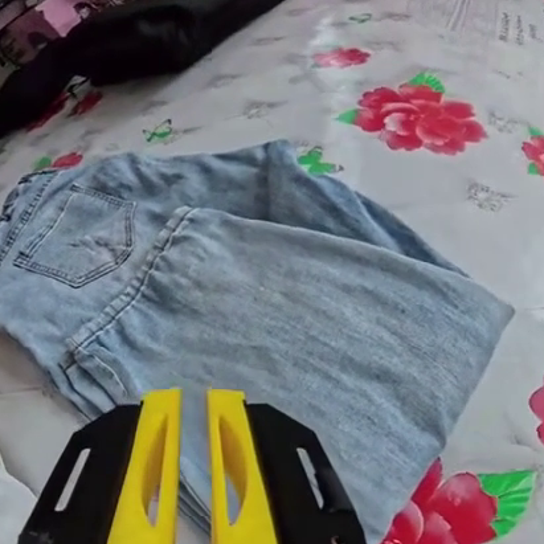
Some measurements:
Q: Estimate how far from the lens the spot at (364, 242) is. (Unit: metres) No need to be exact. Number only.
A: 0.34
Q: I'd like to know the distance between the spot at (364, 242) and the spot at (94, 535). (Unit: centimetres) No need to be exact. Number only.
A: 32
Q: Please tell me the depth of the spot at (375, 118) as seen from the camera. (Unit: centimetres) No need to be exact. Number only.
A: 47
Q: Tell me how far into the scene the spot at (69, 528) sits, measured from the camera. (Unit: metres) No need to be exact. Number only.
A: 0.05
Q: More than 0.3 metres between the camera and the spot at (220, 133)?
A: yes
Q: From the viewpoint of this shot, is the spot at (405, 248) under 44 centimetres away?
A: yes
